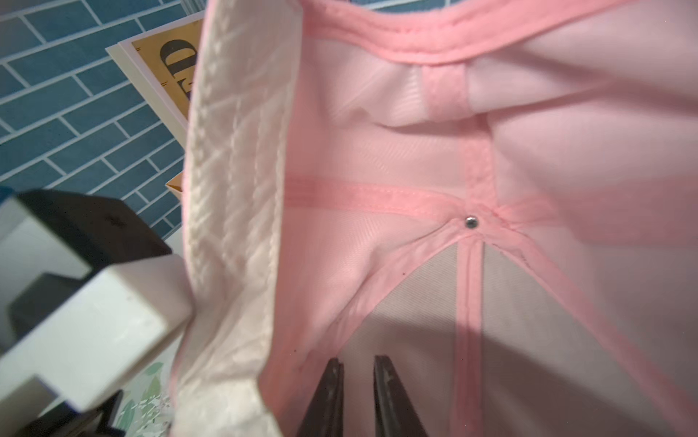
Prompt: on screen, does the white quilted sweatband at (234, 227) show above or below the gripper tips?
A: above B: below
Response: A: above

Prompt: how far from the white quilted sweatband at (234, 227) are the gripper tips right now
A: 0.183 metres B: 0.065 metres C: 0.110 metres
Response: B: 0.065 metres

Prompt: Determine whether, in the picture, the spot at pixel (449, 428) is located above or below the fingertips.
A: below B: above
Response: A: below

